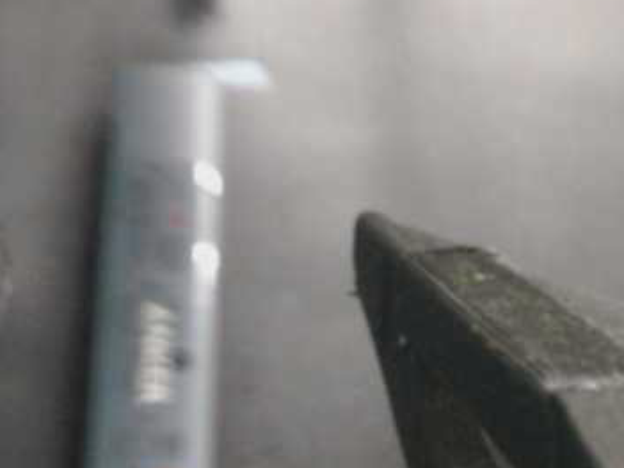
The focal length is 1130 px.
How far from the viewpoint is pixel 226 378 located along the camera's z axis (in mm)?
238

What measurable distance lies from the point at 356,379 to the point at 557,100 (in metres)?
0.103

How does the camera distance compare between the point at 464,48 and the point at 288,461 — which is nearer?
the point at 288,461

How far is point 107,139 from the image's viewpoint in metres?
0.273

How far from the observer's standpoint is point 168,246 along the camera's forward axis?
24.1 cm

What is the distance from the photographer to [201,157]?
0.846 feet

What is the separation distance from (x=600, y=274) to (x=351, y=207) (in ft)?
0.193

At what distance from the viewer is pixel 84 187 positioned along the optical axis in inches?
10.36

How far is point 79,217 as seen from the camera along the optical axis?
0.258m

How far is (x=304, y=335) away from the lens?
0.247m

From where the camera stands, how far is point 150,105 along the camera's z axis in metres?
0.258

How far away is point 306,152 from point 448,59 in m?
0.053

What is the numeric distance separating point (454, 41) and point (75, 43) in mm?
101

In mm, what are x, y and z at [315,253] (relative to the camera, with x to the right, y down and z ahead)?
(1, 4, 259)

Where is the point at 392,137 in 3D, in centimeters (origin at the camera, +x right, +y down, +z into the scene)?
(2.0, -2.4, 28.3)

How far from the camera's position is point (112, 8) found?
29.8cm

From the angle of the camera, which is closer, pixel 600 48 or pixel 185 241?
pixel 185 241

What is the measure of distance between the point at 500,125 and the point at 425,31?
3.6 centimetres

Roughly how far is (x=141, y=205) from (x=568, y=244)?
101 millimetres

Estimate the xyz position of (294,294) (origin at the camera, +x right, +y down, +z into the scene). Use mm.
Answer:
(-4, 13, 252)

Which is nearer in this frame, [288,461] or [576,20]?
[288,461]
